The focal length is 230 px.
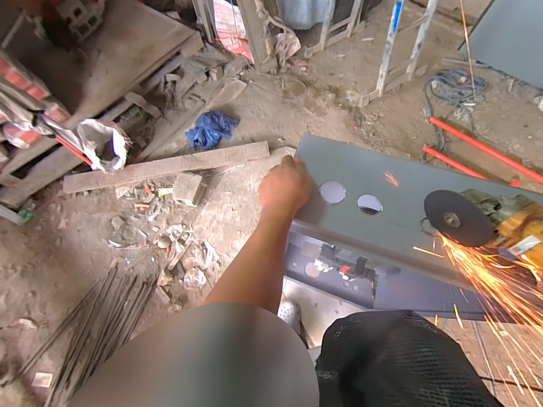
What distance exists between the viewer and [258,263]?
0.319m

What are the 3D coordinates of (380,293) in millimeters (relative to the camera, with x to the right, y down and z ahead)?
(609, 500, 1274)

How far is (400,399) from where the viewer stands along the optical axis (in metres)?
0.201

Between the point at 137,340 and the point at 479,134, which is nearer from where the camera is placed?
the point at 137,340

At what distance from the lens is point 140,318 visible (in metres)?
1.309

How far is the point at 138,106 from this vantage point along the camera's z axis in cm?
193.0

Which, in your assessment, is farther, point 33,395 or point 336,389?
point 33,395

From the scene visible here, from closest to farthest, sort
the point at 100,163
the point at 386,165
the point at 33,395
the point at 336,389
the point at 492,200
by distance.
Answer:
1. the point at 336,389
2. the point at 492,200
3. the point at 386,165
4. the point at 33,395
5. the point at 100,163

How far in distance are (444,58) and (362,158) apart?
245.1cm

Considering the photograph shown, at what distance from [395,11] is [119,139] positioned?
198.3 cm

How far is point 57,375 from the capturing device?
121.4 cm

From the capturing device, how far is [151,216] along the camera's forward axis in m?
1.596

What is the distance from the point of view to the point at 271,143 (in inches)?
68.63

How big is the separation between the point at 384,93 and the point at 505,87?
0.960 m

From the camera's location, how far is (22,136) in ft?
5.918

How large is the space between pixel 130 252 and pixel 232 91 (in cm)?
145.0

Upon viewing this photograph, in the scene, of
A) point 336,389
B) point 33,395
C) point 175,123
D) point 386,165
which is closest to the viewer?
point 336,389

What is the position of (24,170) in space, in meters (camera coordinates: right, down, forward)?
(-1.897, -0.256, 1.756)

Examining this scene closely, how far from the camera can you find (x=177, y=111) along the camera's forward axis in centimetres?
193.8

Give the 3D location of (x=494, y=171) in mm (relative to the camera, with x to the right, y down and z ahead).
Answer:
(1571, -227, 1611)

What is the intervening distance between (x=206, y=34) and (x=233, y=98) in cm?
75.8

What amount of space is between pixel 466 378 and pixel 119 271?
1650 millimetres

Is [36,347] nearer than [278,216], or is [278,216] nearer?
[278,216]
